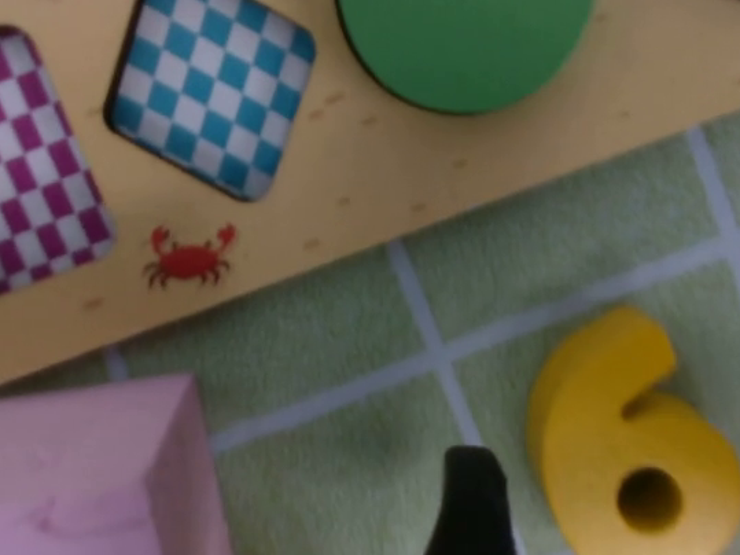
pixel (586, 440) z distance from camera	13.4 centimetres
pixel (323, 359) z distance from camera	14.5 centimetres
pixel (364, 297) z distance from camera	14.6 centimetres
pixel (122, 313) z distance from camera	13.7 centimetres
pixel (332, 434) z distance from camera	14.9 centimetres
